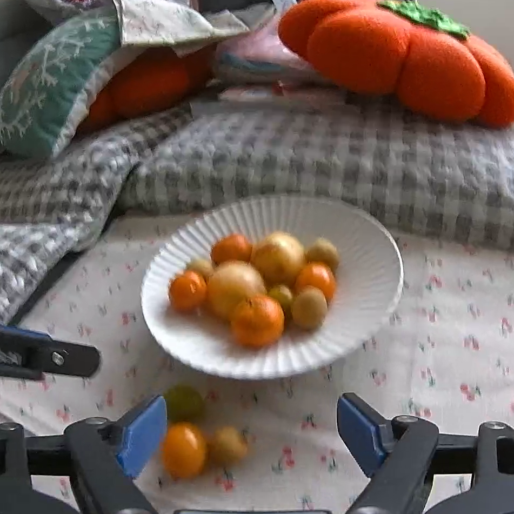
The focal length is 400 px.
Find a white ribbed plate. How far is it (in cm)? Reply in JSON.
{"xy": [369, 275], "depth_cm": 31.0}
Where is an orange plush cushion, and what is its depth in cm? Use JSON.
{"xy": [369, 44], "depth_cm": 37.2}
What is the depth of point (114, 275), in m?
0.413
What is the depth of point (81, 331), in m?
0.361
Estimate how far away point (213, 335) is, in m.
0.303
